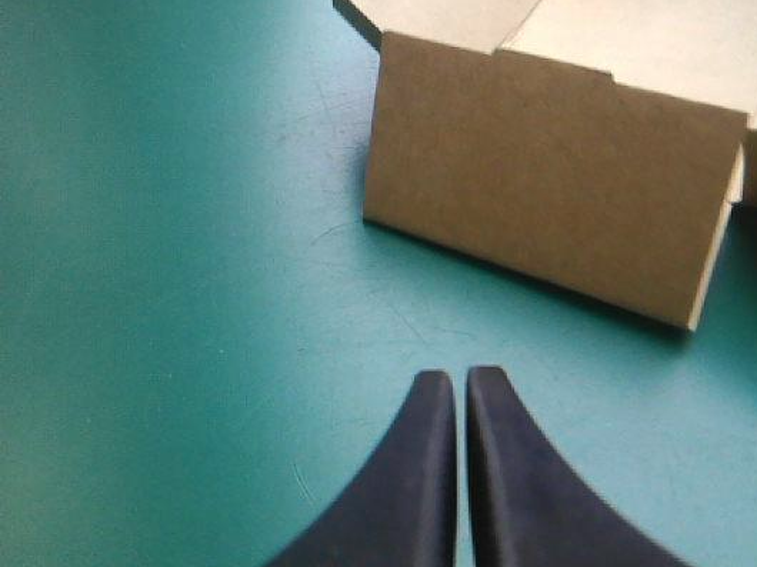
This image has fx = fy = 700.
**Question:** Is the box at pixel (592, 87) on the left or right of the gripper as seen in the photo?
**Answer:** Right, no doubt.

